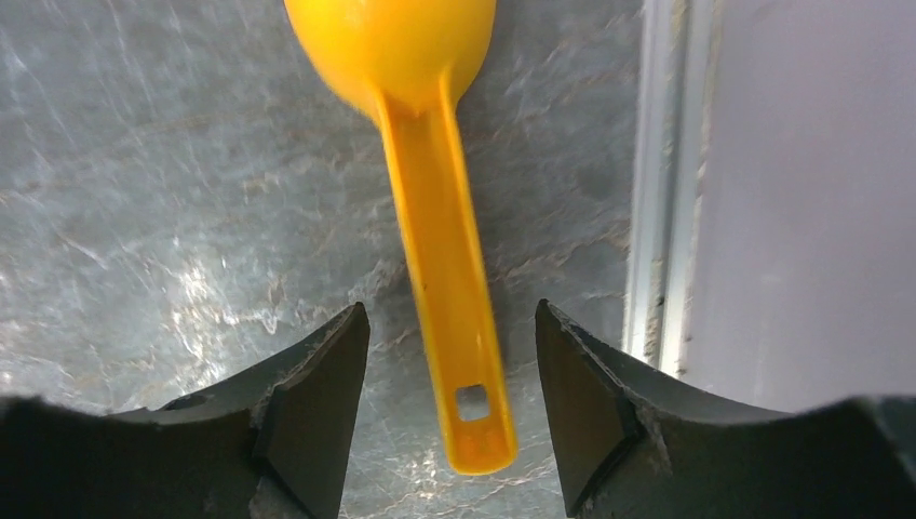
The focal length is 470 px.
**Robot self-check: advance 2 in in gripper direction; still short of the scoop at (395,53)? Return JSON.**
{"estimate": false}

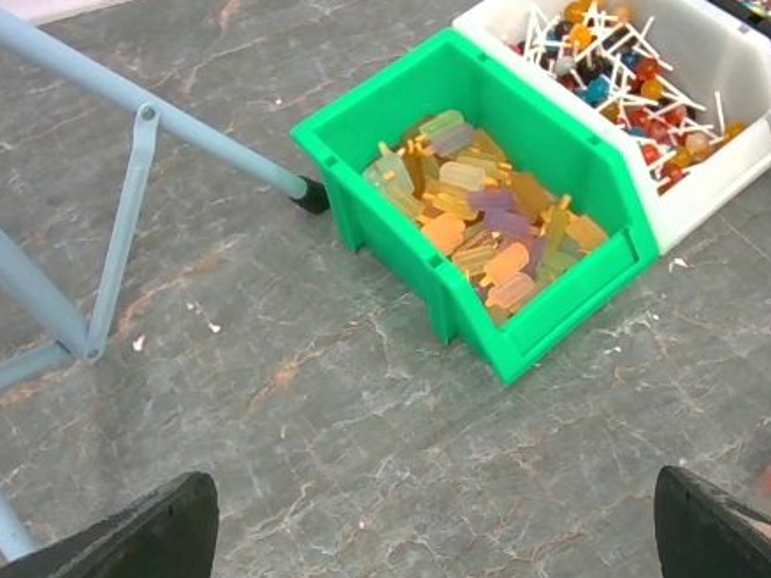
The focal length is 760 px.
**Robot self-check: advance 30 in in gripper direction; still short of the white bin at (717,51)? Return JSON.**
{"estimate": false}

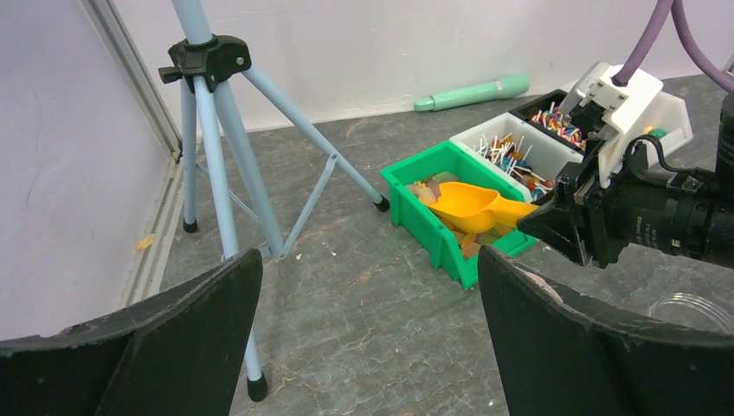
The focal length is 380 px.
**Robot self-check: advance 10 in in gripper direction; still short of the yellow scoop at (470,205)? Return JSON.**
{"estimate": false}

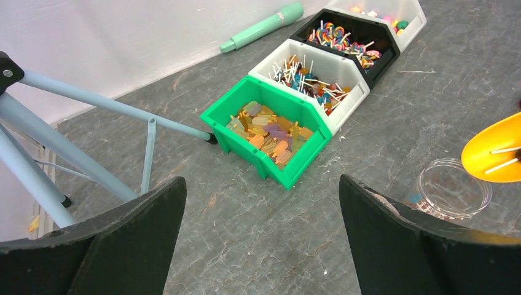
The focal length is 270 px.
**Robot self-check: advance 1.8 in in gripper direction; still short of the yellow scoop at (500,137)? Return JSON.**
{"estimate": true}

